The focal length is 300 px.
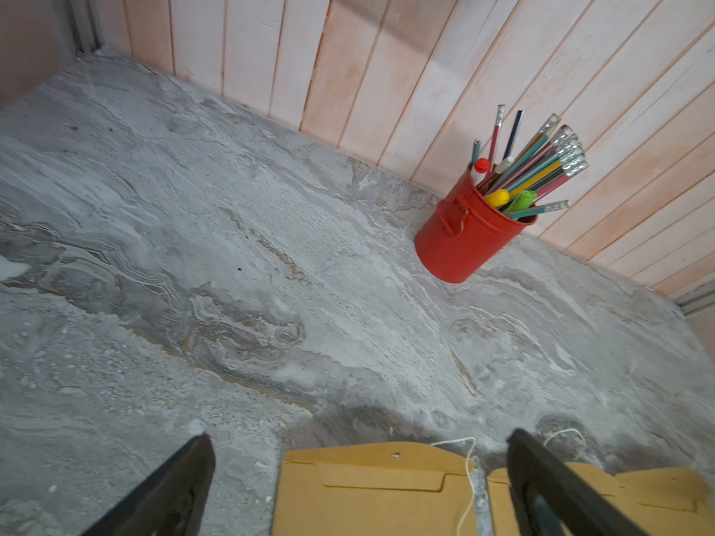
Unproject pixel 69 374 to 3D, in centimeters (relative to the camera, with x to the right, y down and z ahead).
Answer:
(-19.5, 6.8, 20.3)

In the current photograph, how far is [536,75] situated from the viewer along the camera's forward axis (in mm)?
404

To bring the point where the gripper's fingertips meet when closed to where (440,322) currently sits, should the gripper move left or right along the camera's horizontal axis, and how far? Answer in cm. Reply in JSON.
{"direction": "right", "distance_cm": 9.8}

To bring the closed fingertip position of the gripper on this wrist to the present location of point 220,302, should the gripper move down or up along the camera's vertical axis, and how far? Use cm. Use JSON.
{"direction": "up", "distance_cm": 2.3}

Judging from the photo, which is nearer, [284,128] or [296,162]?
[296,162]

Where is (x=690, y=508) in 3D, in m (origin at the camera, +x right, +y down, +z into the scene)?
(0.394, 0.266, 0.346)

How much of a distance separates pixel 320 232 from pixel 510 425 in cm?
28.7

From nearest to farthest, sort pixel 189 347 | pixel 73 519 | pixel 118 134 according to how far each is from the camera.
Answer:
pixel 73 519 < pixel 189 347 < pixel 118 134

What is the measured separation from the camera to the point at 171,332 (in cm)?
24.0

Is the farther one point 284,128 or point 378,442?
point 284,128

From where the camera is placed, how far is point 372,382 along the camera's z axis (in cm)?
28.2

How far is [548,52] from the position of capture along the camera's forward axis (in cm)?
38.6

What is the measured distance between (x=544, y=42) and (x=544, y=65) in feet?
0.087

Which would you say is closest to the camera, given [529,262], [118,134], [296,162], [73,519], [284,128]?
[73,519]

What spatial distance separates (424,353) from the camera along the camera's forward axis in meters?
0.323

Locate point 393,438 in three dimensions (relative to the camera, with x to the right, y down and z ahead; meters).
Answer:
(0.032, 0.142, 0.263)

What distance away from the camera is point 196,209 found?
310 millimetres

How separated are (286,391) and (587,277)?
0.573 meters

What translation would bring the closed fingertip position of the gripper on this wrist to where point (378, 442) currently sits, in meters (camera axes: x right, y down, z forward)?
(0.018, 0.089, 0.162)

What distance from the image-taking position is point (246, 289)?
28.4 cm

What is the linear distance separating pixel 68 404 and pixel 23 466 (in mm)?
34

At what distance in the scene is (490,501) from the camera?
0.863 feet

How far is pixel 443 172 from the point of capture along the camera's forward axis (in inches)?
20.08

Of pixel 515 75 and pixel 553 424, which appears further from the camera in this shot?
pixel 515 75

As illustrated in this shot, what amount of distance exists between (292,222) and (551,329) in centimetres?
38.6

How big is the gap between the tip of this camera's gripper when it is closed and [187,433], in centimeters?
17.6

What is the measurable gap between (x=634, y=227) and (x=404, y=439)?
60.1 cm
